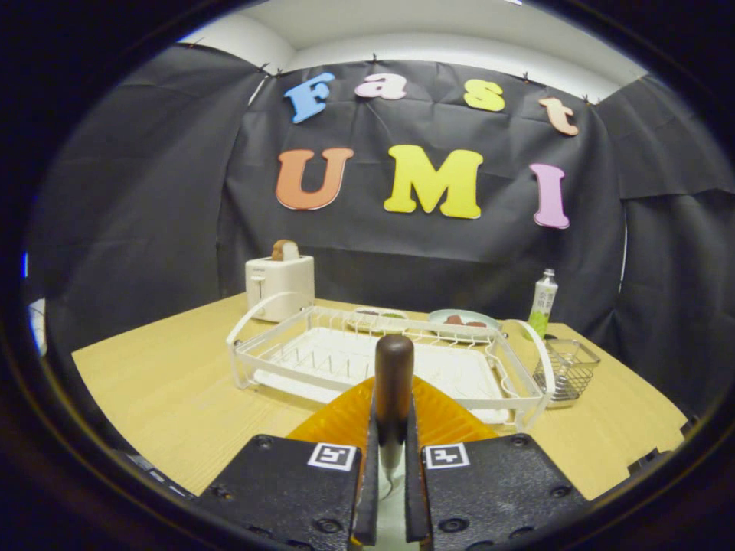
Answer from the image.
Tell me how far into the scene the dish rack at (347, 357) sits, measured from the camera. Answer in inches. The depth is 16.2 in.
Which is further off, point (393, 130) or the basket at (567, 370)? point (393, 130)
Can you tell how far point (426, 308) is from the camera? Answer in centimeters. It's roughly 85.8 cm from the lens.
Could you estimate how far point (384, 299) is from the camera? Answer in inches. Point (384, 299) sits about 34.8 in away.
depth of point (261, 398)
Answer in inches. Point (261, 398) sits about 10.6 in away.
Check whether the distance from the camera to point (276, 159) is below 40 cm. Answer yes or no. No
